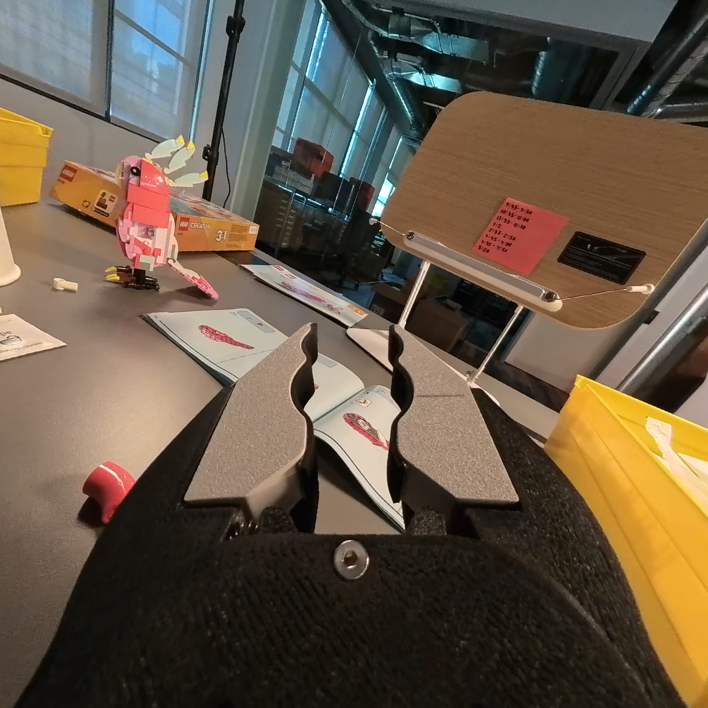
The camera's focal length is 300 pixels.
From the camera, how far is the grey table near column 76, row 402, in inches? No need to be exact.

7 inches

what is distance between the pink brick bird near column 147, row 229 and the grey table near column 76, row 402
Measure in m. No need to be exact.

0.21 metres

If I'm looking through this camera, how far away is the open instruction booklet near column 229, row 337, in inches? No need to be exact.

12 inches

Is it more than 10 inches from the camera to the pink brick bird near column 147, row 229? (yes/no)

yes

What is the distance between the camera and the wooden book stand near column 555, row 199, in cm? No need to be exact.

36 centimetres

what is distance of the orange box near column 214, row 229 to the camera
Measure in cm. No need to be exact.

54 centimetres

